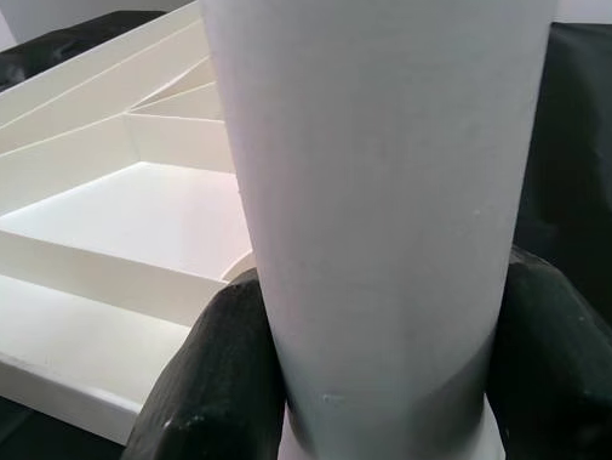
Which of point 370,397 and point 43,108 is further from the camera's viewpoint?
point 43,108

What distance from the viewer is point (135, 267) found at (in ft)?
0.633

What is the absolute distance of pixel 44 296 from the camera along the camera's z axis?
0.235 meters

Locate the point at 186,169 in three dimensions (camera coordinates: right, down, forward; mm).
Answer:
(-73, -37, 305)

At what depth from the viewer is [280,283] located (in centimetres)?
6.2

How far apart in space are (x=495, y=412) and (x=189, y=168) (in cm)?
26.3

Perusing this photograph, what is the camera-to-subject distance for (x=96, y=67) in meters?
0.368

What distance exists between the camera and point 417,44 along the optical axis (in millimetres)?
48

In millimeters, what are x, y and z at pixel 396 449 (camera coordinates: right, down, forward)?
(13, 32, 70)

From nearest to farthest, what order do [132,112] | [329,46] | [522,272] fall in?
[329,46], [522,272], [132,112]

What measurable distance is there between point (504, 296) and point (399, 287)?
2.2 cm

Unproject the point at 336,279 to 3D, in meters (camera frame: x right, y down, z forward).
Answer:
(0.004, 0.006, 0.057)

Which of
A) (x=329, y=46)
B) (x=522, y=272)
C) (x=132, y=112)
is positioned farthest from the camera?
(x=132, y=112)

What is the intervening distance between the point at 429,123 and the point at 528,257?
0.116ft

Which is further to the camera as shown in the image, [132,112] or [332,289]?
[132,112]

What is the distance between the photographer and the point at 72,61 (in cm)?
36.3

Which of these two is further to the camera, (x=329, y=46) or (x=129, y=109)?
(x=129, y=109)

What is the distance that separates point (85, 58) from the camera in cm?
36.9

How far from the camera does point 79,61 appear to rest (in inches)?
14.40

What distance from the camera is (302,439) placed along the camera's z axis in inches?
3.03

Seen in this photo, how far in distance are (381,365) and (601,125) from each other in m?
0.323

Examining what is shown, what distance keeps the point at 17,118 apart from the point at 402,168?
1.102 feet

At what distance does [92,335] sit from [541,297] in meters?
0.194
